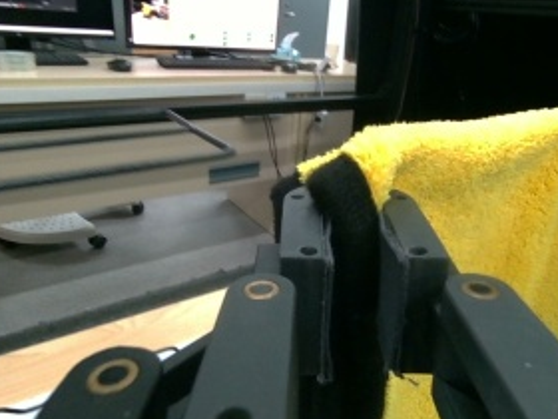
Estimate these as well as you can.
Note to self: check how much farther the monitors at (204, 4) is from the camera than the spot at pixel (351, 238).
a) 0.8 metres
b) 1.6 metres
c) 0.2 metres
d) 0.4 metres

b

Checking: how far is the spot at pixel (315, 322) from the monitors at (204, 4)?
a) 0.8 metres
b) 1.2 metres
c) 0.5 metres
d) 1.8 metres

d

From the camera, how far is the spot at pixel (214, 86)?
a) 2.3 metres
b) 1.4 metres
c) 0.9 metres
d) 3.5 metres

b

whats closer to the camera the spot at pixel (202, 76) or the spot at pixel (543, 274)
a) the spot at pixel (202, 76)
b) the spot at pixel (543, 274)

b

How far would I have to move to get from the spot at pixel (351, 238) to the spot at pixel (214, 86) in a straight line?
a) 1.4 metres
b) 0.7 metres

a

